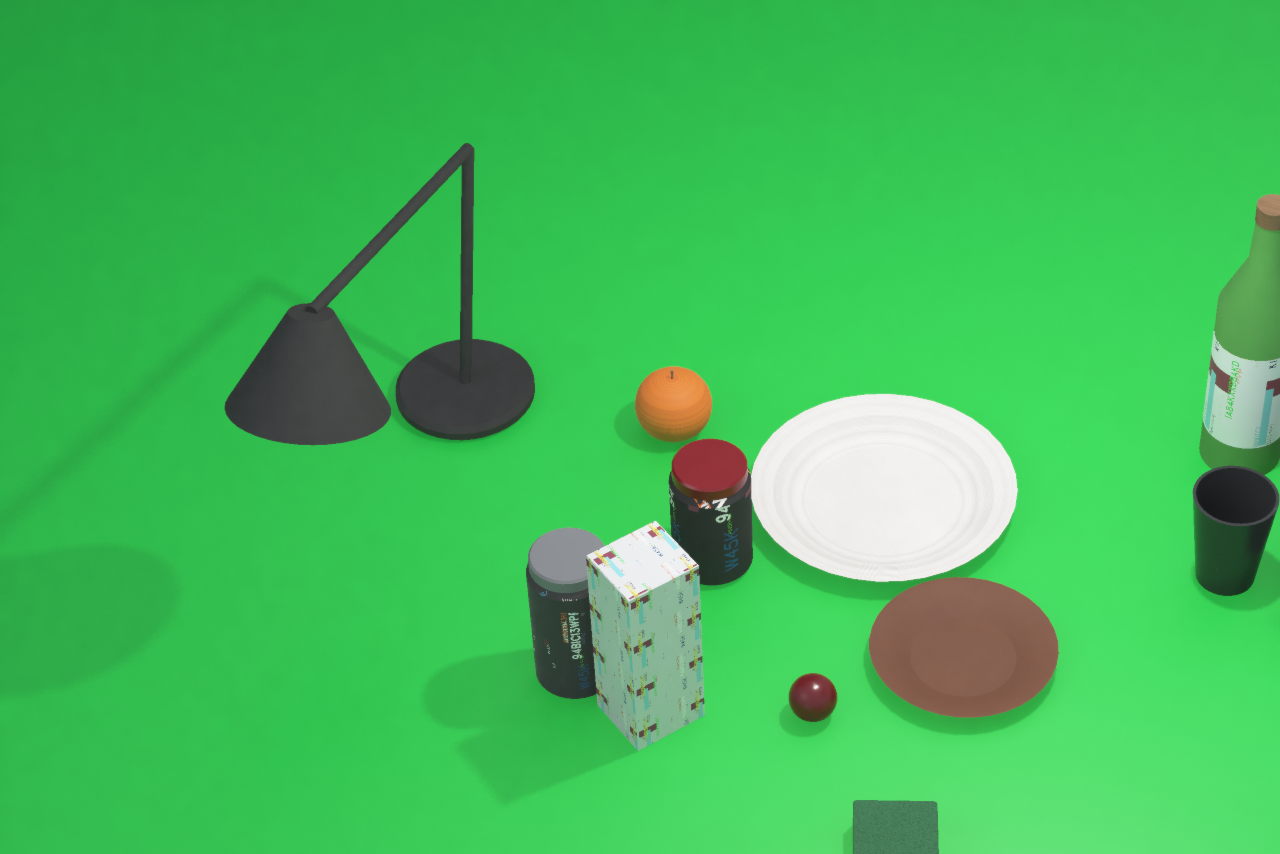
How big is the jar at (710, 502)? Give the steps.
Real span: about 13.6 cm
Endpoints: (709, 439), (712, 584)
Span in pixels = sqrt((712 - 709)^2 + (584 - 439)^2) = 145 px
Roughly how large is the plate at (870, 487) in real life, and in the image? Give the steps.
Real span: about 24.7 cm
Endpoints: (751, 487), (1016, 487)
Span in pixels = 1016 - 751 = 265 px
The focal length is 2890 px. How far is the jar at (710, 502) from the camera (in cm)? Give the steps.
Distance = focal length * real span / span in pixels = 2890 * 13.6 / 145 = 271.1 cm
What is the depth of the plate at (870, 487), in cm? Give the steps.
Distance = focal length * real span / span in pixels = 2890 * 24.7 / 265 = 269.4 cm
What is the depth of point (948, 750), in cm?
249.8
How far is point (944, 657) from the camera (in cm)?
257.0
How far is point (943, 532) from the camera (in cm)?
268.2
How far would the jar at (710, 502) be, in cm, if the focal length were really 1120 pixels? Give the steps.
Distance = focal length * real span / span in pixels = 1120 * 13.6 / 145 = 105.0 cm
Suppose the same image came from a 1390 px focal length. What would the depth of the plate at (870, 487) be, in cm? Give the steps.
Distance = focal length * real span / span in pixels = 1390 * 24.7 / 265 = 129.6 cm
